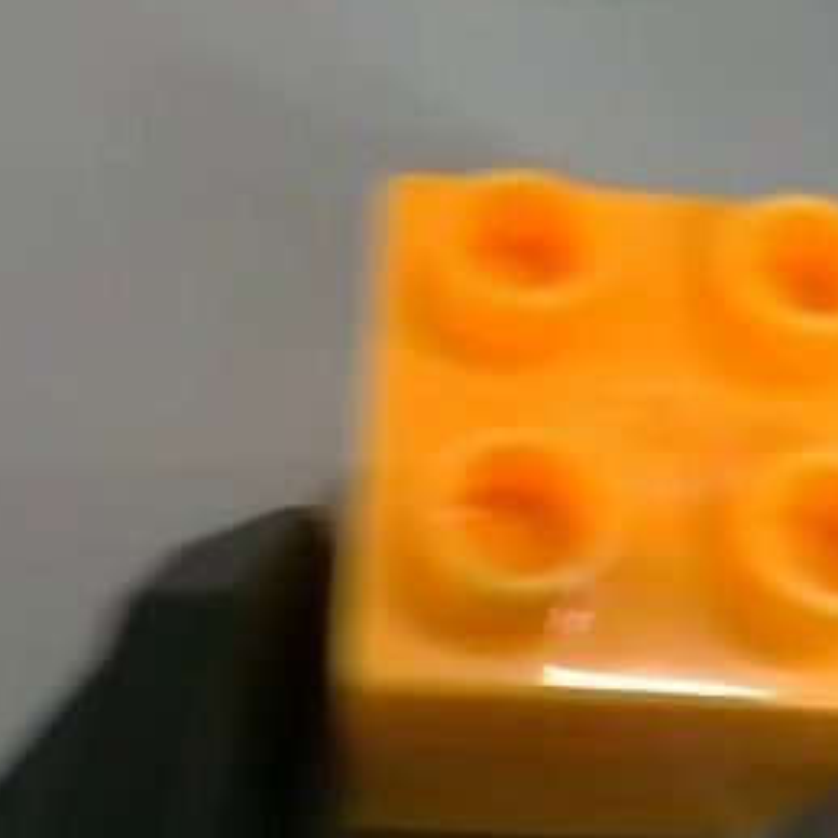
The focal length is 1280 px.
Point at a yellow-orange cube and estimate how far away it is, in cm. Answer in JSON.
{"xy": [645, 590], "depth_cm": 7.5}
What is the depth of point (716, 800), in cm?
9.0
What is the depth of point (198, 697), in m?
0.074
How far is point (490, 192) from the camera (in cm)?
8.4
